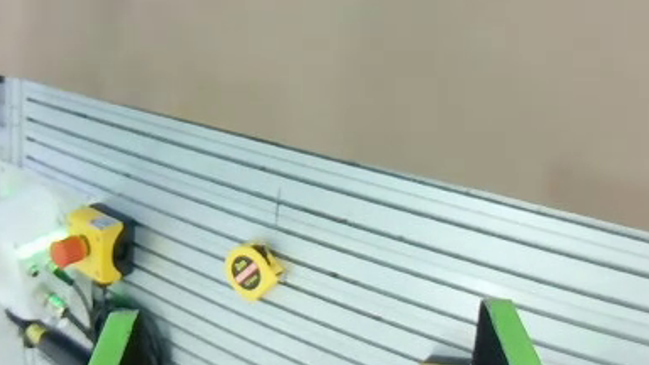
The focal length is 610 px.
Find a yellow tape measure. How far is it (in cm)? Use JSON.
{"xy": [252, 266], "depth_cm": 65.0}
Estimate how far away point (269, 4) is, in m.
0.45
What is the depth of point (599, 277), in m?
0.47
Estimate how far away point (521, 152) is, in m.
0.37
